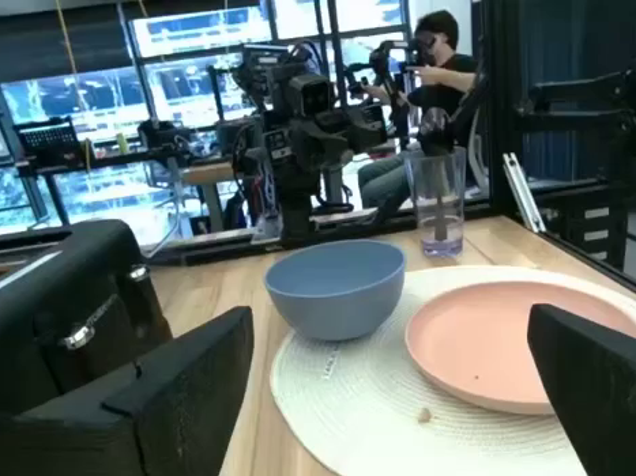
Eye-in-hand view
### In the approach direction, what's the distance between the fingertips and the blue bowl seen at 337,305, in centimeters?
26.8 centimeters

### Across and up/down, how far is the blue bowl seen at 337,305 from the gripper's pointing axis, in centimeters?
2.4 centimeters to the left; 13.1 centimeters down

